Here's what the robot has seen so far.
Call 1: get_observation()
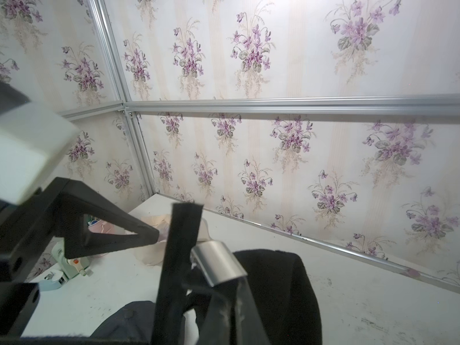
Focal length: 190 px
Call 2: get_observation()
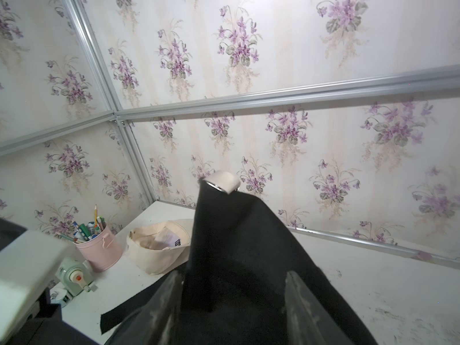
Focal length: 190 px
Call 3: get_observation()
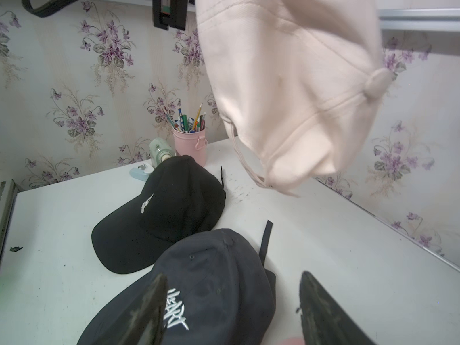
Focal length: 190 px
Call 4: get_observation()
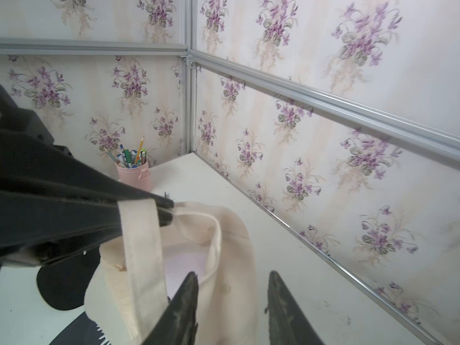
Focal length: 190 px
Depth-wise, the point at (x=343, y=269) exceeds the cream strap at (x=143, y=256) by 46.3 cm.
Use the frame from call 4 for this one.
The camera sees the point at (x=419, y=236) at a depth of 43.5 cm.
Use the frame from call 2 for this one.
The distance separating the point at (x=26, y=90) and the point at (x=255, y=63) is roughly 66.1 cm.
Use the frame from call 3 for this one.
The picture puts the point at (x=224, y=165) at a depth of 62.3 cm.
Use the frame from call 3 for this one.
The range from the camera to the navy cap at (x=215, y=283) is 26.8 cm.
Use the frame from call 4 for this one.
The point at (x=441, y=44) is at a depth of 32.5 cm.
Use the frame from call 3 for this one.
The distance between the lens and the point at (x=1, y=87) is 41.9 cm.
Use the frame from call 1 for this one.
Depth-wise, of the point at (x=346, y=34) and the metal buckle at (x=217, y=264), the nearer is the metal buckle at (x=217, y=264).
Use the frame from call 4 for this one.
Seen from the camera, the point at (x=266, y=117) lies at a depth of 61.0 cm.
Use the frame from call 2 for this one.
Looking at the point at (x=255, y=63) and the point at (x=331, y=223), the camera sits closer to the point at (x=255, y=63).
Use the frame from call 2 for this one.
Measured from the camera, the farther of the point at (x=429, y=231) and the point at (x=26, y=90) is the point at (x=26, y=90).
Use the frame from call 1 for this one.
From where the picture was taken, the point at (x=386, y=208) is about 49.9 cm away.
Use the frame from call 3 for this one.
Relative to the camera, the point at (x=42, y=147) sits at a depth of 50.6 cm.
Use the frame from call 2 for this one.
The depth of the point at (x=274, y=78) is 48.8 cm.
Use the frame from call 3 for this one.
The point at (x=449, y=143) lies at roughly 39.0 cm from the camera.
